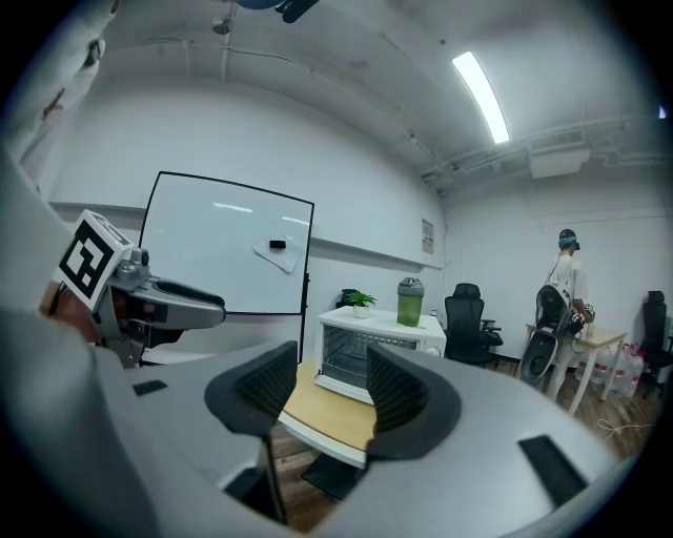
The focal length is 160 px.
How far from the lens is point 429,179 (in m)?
2.551

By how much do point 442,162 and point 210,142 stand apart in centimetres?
309.1

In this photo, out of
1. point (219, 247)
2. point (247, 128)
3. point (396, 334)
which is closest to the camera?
point (396, 334)

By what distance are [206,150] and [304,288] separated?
4.666ft

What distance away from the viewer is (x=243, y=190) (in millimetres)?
956

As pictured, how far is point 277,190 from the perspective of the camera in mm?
1247

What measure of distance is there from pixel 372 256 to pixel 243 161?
174.8 cm

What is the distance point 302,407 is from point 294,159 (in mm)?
1752

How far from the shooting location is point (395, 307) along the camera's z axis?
87.84 inches

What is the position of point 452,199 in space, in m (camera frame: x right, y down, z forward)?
(2.488, -1.379, 2.793)

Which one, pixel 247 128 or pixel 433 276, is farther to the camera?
pixel 433 276

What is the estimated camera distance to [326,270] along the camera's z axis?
65.01 inches

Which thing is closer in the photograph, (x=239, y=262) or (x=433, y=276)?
(x=239, y=262)

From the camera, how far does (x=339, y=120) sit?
162.4cm

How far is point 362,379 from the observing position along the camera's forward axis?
1.531 feet

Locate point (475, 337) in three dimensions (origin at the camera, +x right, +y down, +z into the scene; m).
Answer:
(1.795, 0.956, 1.528)

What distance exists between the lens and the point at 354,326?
0.487m

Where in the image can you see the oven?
(363, 358)
